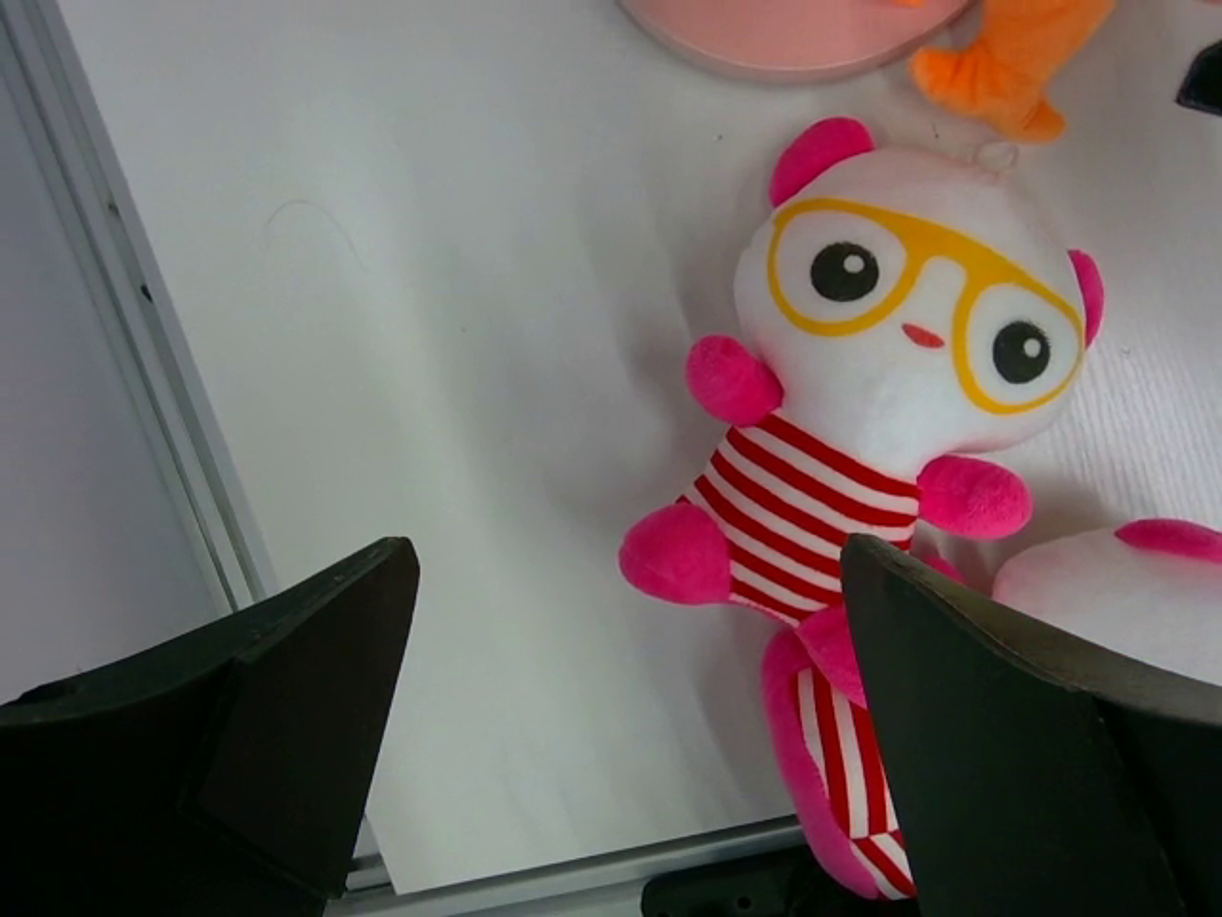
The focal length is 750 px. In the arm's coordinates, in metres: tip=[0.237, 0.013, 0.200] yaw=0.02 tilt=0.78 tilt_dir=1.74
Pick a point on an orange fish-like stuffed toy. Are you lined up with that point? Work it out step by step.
Orange fish-like stuffed toy: at (990, 81)
Spot straight below the gripper: (695, 462)
Error right in the picture ≈ 0.107 m
Error up in the picture ≈ 0.140 m
Picture right, in the arm's axes = (cos(yaw), sin(yaw)) = (cos(0.02), sin(0.02)) = (1.000, 0.020)
Picture up, in the arm's axes = (-sin(yaw), cos(yaw)) = (-0.020, 1.000)
Move = error right × picture right + error up × picture up = 0.107 × (1.000, 0.020) + 0.140 × (-0.020, 1.000) = (0.104, 0.142) m
Goal = tip + move = (0.237, 0.013) + (0.104, 0.142) = (0.341, 0.155) m
Length of the move = √(0.104² + 0.142²) = 0.176 m
Lined up (within 0.02 m)? 0.176 ≥ 0.02, so no
